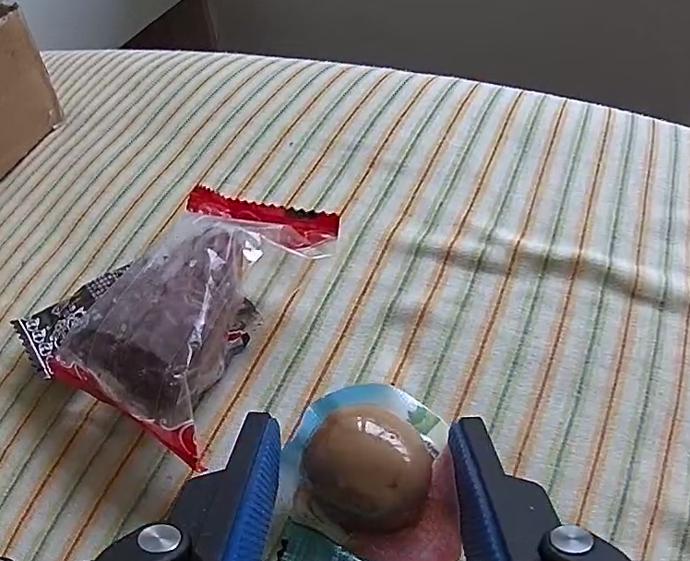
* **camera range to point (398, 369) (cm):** 15
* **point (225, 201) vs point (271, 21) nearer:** point (225, 201)
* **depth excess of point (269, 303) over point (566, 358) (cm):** 2
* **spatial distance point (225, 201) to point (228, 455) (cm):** 7
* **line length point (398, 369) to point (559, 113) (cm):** 13
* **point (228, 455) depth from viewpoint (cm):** 14
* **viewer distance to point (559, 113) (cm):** 21
